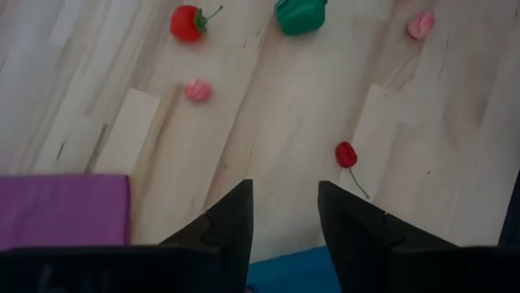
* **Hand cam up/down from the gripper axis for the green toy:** Up
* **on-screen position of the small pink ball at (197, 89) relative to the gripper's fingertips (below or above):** Above
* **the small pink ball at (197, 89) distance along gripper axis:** 216 mm
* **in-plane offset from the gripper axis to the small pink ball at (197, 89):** Left 86 mm; up 16 mm
